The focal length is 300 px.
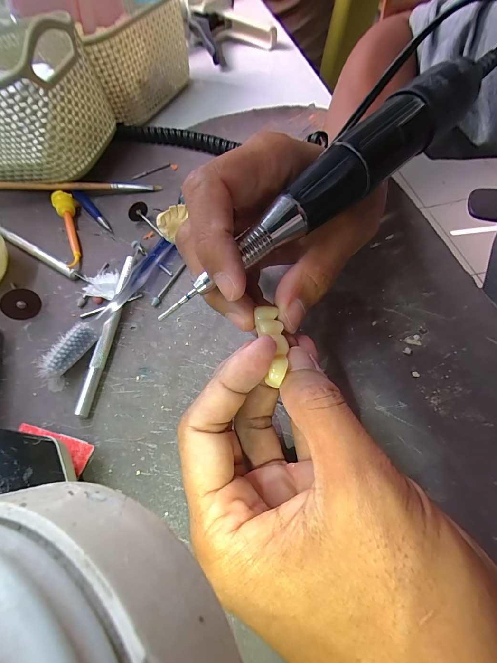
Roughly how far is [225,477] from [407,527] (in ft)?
0.183

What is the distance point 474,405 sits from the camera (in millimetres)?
157

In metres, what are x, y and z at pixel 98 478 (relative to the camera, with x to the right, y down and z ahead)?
(-0.077, 0.076, 0.157)

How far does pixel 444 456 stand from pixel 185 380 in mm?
139

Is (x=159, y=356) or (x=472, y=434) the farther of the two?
(x=159, y=356)

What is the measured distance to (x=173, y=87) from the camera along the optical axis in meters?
0.363

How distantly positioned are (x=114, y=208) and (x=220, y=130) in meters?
0.141

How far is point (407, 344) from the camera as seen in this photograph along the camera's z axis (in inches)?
7.03

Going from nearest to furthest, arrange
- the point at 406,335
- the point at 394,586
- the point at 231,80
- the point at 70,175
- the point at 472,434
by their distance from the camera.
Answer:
the point at 394,586 < the point at 472,434 < the point at 406,335 < the point at 70,175 < the point at 231,80

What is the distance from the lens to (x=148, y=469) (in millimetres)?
157

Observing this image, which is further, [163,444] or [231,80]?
[231,80]

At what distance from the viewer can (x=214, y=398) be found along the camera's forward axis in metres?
0.110

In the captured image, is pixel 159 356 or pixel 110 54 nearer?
pixel 159 356

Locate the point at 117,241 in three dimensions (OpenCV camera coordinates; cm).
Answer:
(-10.8, -7.4, 25.0)

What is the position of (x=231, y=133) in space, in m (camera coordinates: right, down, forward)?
(-0.018, -0.207, 0.317)

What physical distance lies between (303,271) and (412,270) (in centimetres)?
11.8

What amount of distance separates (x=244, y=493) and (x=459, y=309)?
0.169 m

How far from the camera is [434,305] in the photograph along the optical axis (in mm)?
190

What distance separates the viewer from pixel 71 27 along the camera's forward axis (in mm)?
237

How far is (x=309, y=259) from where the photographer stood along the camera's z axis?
0.434 feet

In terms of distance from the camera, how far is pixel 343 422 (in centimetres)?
9.5

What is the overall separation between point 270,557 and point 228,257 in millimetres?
94

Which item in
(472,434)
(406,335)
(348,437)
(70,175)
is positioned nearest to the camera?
(348,437)
